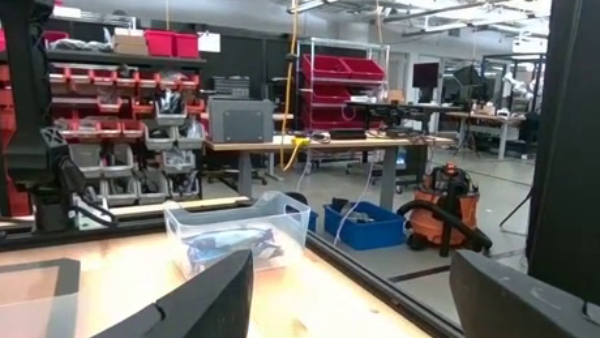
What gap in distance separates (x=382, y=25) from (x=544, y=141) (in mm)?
3268

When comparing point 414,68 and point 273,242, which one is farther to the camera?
point 414,68

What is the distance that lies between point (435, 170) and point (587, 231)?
106.7 centimetres

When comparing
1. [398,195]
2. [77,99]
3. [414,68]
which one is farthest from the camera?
[414,68]

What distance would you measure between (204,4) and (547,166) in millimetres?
4184

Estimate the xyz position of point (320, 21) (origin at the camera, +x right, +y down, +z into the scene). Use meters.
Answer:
(0.248, -1.786, 5.240)

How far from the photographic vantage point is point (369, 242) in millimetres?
2868

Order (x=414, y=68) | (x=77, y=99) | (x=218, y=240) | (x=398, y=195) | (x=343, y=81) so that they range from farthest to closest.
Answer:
(x=414, y=68) > (x=343, y=81) > (x=398, y=195) > (x=77, y=99) > (x=218, y=240)

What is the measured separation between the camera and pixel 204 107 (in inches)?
93.36

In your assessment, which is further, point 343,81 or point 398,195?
point 343,81

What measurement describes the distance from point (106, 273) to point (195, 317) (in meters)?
0.566

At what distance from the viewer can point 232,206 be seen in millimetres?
830

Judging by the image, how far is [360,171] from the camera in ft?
15.152

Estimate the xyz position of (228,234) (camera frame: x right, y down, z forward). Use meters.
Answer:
(-0.094, 0.087, 0.557)

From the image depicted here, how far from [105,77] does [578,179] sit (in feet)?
7.926

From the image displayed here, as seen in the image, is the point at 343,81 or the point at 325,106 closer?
the point at 325,106

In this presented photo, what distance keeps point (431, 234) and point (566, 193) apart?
0.906m

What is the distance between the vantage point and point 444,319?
0.440 m

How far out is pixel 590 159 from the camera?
1.986 m

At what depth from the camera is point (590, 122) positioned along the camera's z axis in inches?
78.63

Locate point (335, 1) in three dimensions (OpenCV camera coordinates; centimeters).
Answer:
(43.1, -199.0, 515.5)

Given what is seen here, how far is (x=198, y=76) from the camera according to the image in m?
2.387

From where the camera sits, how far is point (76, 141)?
2.088m
